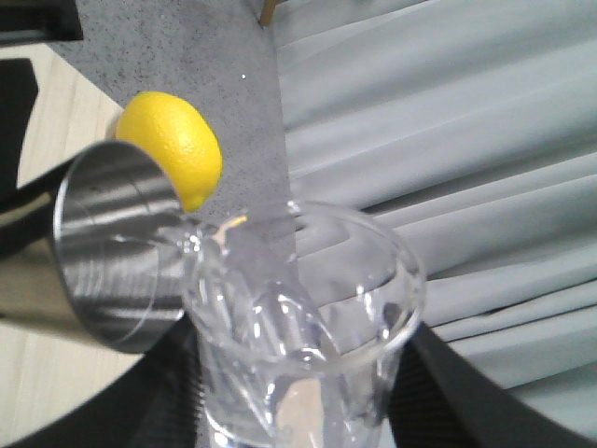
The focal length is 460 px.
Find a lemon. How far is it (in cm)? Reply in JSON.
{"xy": [159, 121], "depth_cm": 29.6}
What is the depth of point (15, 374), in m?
0.214
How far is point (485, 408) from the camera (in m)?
0.071
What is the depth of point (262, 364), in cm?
7.6
